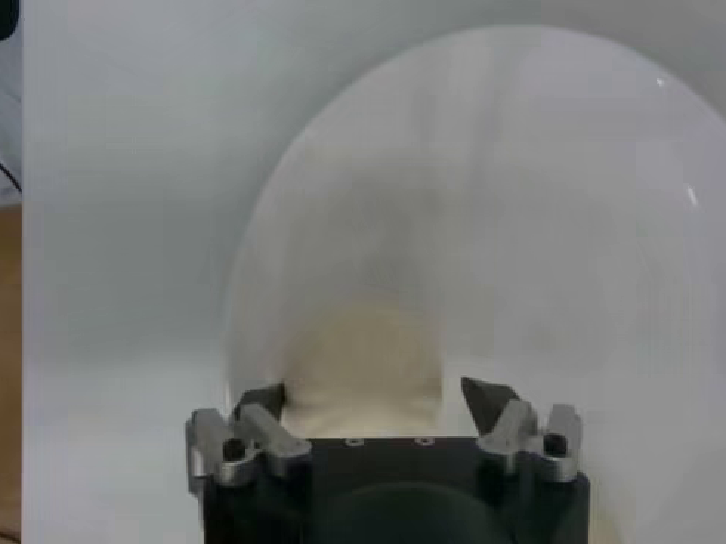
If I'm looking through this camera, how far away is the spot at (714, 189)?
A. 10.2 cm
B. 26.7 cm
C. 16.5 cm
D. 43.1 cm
B. 26.7 cm
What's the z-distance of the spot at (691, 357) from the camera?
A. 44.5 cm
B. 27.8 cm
B. 27.8 cm
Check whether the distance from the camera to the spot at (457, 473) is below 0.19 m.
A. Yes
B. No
A. Yes
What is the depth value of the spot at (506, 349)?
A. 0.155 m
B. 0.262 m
B. 0.262 m
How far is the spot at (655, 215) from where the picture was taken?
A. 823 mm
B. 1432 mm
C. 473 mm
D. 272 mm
D. 272 mm
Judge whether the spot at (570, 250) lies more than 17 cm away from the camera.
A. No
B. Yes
B. Yes
